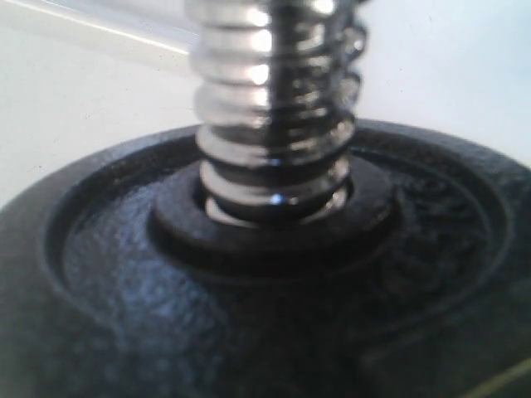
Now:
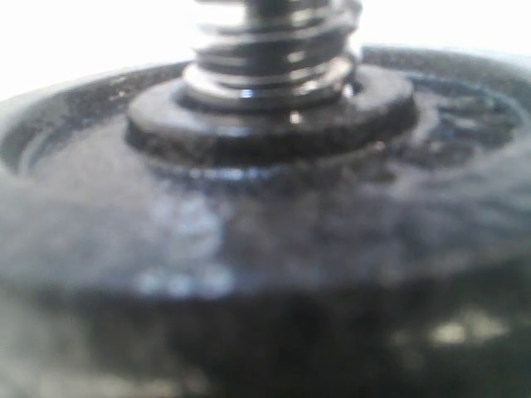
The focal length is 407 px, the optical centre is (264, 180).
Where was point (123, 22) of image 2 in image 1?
out of view
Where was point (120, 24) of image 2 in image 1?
out of view
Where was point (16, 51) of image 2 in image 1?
out of view
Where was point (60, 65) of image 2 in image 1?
out of view
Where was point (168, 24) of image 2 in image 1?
out of view
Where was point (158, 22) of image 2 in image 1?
out of view
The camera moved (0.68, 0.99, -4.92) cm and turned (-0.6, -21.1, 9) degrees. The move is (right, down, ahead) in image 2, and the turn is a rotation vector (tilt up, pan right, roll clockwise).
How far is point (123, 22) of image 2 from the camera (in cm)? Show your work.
Same point in image 1: out of view, so can't triangulate
Depth by eye ≈ 34.9 cm
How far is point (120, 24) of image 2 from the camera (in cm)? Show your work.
Same point in image 1: out of view, so can't triangulate
Depth by eye ≈ 34.9 cm
